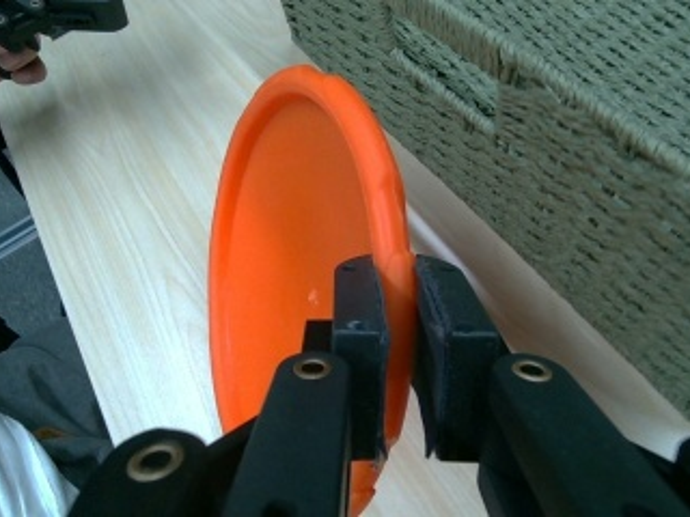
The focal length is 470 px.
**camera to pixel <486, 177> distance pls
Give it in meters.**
Pixel <486, 177> sits about 0.247 m away.

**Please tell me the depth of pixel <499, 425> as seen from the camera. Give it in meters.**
Pixel <499, 425> sits about 0.068 m away.

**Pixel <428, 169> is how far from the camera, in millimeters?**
The camera is 307 mm from pixel <428, 169>.

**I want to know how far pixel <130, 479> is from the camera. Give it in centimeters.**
That's 5.3 cm.

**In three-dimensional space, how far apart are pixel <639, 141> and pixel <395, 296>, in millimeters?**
approx 113 mm

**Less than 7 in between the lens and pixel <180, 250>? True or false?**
false

